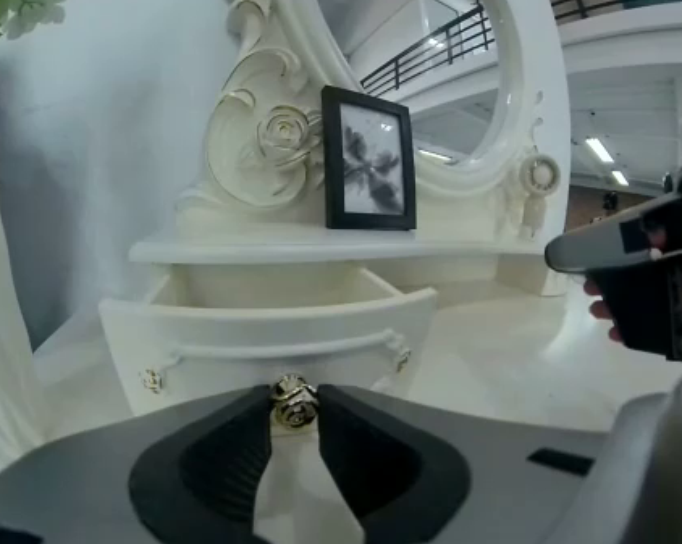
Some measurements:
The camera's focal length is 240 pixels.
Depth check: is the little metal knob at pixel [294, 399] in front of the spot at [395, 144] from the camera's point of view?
Yes
